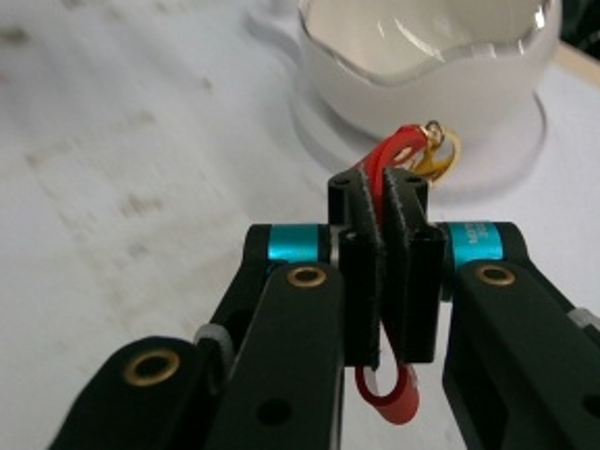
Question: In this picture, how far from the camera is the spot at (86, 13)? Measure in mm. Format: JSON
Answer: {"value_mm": 380}

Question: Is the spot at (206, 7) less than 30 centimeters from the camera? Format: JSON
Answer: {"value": false}

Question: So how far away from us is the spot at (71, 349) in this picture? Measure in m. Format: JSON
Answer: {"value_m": 0.196}

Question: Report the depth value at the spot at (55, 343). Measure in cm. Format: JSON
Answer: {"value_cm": 19.7}

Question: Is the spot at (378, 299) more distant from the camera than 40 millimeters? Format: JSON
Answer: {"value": true}

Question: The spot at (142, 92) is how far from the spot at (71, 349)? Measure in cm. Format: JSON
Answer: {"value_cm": 18.4}

